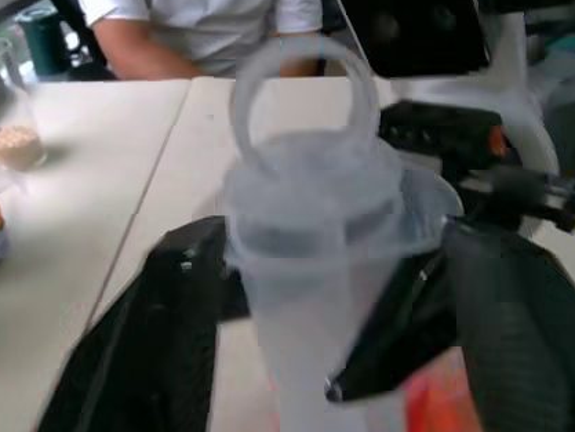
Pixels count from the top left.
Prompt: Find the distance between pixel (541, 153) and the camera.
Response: Approximately 6.9 in.

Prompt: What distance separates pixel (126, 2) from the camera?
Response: 35.2 in, roughly.

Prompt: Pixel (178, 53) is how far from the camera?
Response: Roughly 38.1 in.

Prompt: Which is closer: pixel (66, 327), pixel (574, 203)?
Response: Looks like pixel (574, 203).

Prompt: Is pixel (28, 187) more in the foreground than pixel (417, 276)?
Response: No

